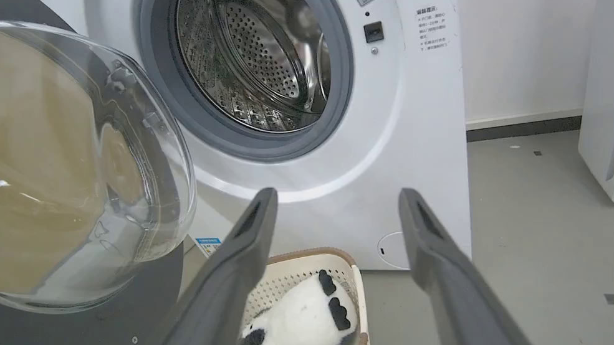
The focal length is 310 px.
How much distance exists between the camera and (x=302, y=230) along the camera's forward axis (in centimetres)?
61.0

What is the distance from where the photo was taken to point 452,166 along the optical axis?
1.419 ft

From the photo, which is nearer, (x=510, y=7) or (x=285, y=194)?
(x=285, y=194)

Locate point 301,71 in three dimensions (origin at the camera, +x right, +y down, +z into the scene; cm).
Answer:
(-1.4, -27.4, 83.2)

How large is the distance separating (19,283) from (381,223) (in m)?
0.467

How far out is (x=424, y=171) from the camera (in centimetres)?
45.1

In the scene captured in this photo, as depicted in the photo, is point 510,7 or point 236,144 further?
point 510,7

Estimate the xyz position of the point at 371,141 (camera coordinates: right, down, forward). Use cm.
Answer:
(10.0, -4.9, 46.6)

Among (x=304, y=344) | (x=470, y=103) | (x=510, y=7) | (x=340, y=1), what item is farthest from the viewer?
(x=470, y=103)

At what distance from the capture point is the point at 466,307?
0.064 meters

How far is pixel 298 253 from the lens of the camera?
0.568 m

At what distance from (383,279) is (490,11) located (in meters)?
0.697

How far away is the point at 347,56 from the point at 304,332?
421 millimetres

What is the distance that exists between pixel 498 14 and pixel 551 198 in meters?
0.467

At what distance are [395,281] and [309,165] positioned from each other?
12.57 inches

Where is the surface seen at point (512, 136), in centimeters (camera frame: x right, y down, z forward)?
(62.5, -11.2, 87.5)

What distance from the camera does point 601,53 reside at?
20.90 inches

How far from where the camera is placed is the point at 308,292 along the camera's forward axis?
52.3 centimetres

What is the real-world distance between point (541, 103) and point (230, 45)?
2.778ft

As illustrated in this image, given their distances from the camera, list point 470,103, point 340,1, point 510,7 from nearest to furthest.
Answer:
point 340,1
point 510,7
point 470,103

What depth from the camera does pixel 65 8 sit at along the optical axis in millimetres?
475

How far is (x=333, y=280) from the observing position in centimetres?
55.5

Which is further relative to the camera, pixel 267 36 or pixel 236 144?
pixel 267 36
